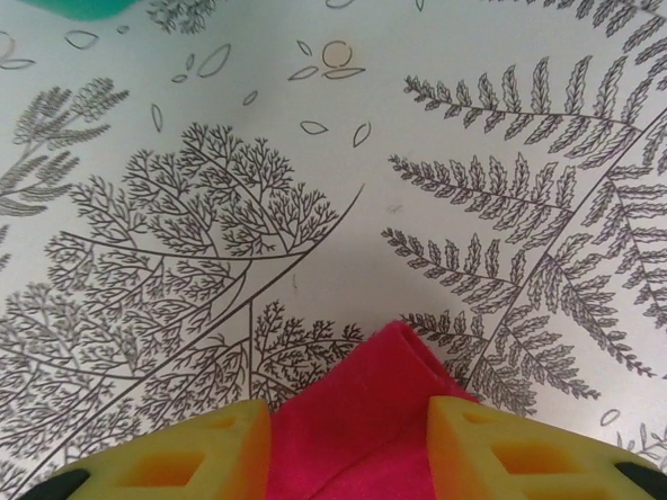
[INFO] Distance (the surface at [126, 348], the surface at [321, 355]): 51 mm
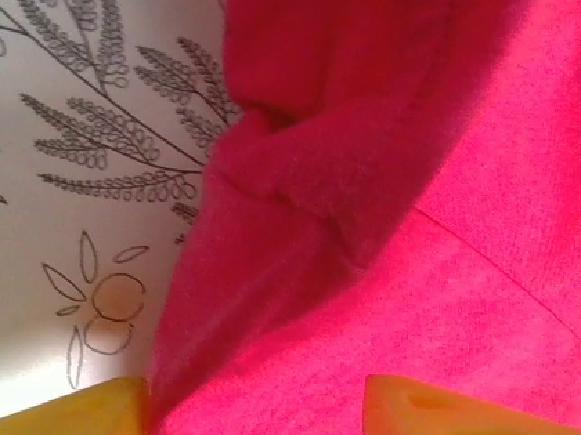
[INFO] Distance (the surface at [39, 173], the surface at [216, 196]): 33 mm
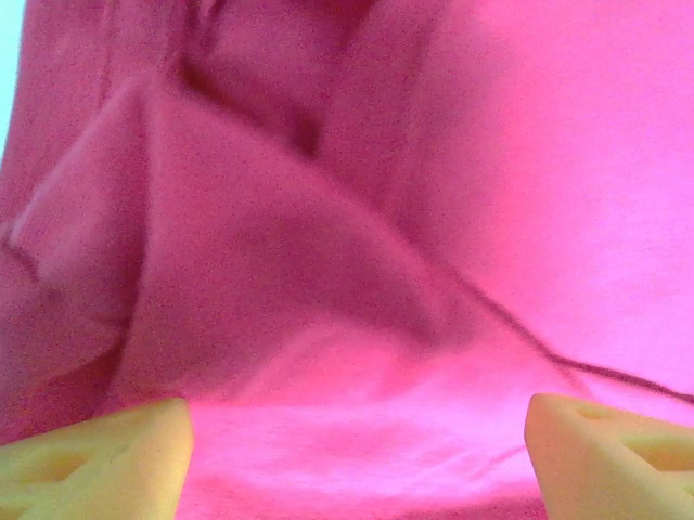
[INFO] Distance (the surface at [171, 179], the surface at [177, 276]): 20 mm
